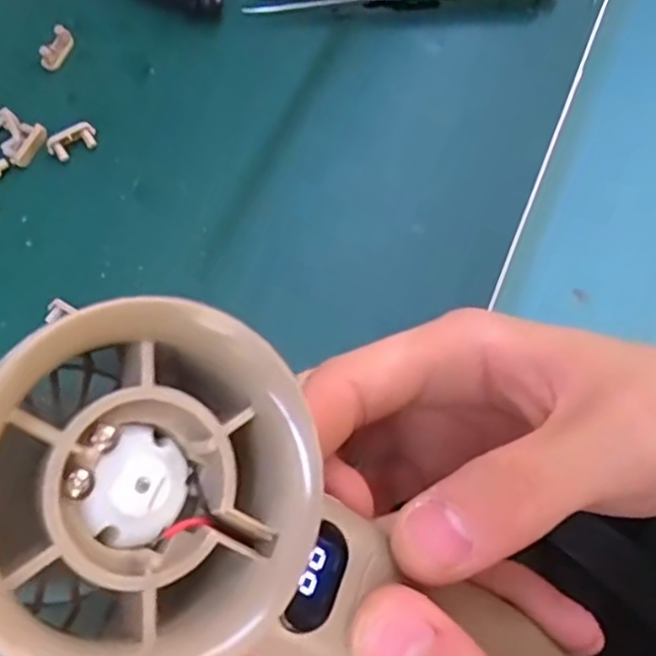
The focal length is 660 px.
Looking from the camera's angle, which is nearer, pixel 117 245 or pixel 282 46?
pixel 117 245

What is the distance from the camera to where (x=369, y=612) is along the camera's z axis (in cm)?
13.0

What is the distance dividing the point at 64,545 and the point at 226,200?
7.38 inches

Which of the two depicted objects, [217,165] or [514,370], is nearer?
[514,370]

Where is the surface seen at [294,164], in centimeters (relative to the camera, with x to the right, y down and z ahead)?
(-1.4, -6.9, 27.5)

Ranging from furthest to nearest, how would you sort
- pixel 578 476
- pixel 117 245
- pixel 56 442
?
pixel 117 245 → pixel 578 476 → pixel 56 442

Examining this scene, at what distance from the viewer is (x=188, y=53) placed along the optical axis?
0.931 ft

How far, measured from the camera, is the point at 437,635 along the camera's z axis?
0.13m

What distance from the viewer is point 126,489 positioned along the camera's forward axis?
0.11 metres

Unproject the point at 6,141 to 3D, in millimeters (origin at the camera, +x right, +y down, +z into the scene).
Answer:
(-129, -75, 266)

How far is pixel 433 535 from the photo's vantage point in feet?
0.45

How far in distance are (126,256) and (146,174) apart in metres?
0.04

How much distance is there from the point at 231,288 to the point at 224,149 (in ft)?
0.20

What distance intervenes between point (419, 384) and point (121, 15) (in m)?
0.22

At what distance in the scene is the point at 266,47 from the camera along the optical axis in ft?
0.94

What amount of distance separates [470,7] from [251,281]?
160 mm

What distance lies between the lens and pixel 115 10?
287 mm

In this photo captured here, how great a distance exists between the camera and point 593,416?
14.7cm

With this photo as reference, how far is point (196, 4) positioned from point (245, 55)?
0.098ft

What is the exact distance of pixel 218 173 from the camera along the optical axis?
0.27 meters

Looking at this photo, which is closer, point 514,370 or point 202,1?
point 514,370

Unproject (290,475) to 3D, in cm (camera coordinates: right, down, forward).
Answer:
(-0.7, 2.7, 11.9)

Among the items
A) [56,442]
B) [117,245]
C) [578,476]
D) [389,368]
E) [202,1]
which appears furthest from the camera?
[202,1]
